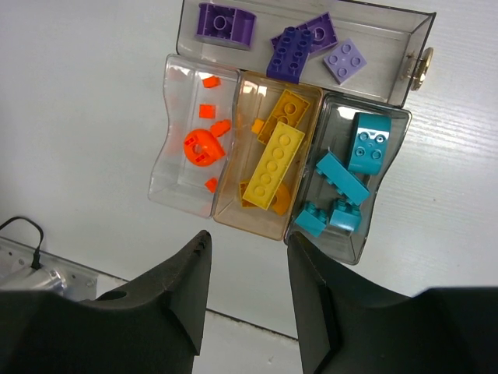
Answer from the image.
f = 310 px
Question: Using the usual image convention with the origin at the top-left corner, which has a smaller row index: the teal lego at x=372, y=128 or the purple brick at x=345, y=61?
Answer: the purple brick

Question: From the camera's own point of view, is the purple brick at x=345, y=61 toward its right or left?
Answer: right

